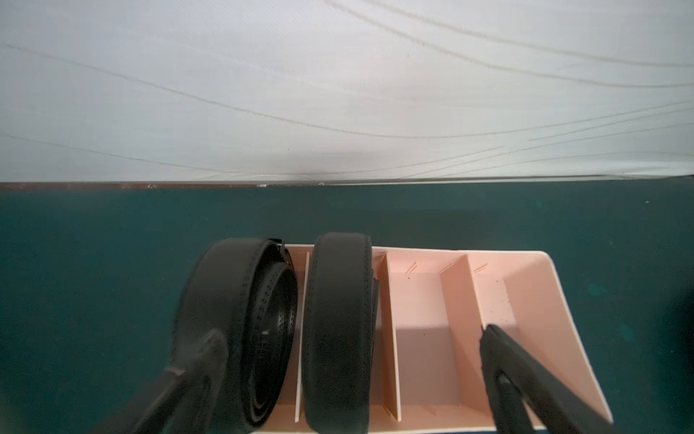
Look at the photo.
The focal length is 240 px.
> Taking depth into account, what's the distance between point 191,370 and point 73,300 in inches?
Straight line: 11.8 inches.
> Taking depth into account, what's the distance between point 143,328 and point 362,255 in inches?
Straight line: 9.8 inches.
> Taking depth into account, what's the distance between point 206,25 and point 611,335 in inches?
Straight line: 18.2 inches.
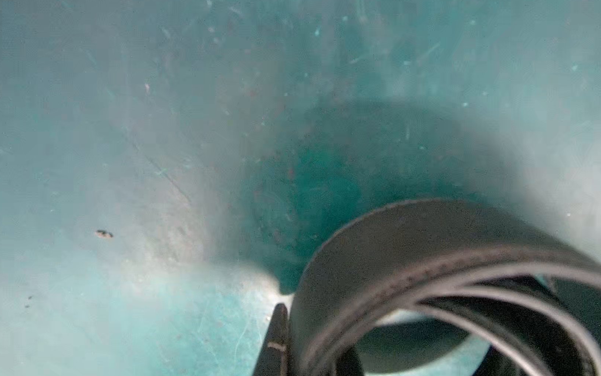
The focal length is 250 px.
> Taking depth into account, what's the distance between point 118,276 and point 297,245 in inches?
Straight line: 3.0 inches.
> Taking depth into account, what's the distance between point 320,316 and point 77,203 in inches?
Straight line: 3.7 inches.
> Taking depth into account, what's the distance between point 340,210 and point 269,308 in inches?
Straight line: 2.0 inches.
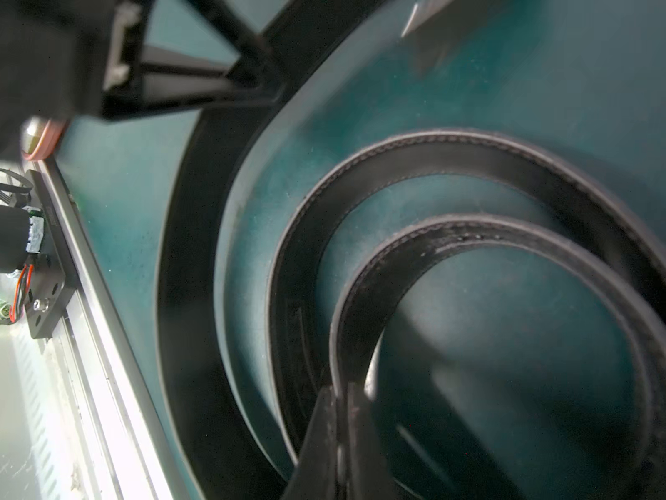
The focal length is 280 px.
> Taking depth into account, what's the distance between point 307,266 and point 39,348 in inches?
Straight line: 12.1 inches.
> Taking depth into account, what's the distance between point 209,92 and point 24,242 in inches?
Straight line: 11.2 inches.
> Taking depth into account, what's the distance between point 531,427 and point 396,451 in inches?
Straight line: 1.9 inches.
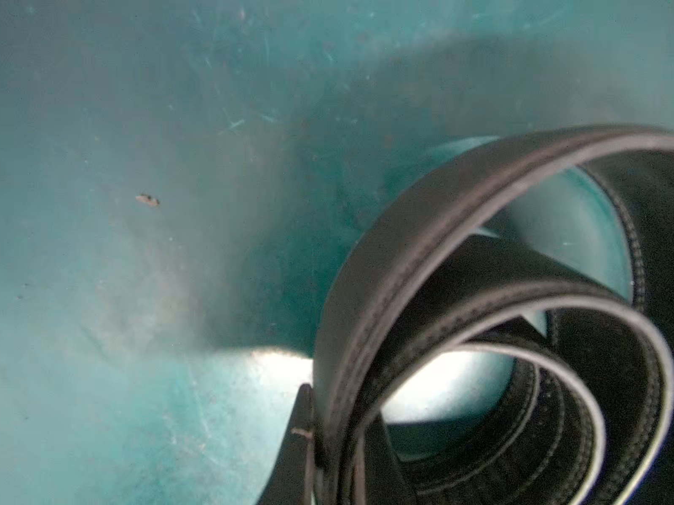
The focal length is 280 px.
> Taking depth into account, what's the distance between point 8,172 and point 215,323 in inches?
Straight line: 3.0 inches.
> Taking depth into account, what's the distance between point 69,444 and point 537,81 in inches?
Straight line: 8.2 inches.
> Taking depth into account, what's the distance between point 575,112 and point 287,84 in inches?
Straight line: 3.4 inches.
